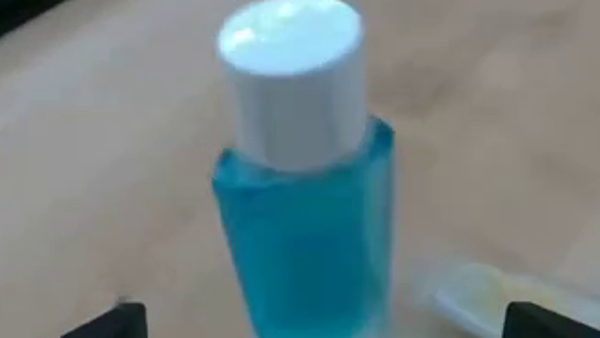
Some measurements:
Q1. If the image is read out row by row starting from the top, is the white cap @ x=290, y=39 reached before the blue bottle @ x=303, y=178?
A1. yes

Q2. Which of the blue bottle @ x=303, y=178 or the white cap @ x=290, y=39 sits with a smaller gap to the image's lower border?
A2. the blue bottle

